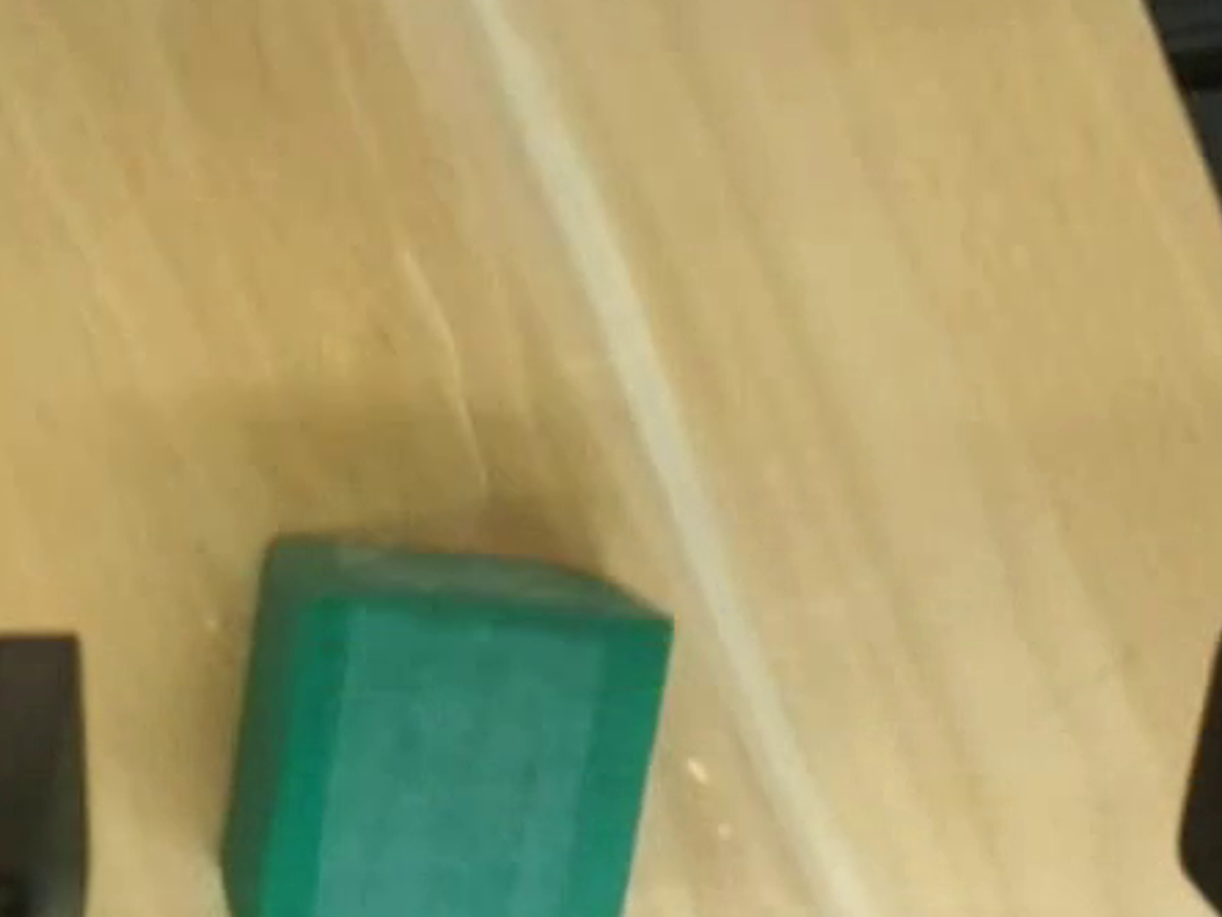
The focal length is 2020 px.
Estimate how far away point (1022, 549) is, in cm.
23.3
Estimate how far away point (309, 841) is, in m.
0.198
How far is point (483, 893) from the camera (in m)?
0.201
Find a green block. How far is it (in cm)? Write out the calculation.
Pixel: (449, 711)
Endpoints: (239, 744), (640, 801)
Apparent size = √((640 - 239)² + (801 - 744)²) = 405 px
True size ≈ 4.1 cm
Depth = focal length × true size / apparent size = 2020 × 4.1 / 405 = 20.4 cm
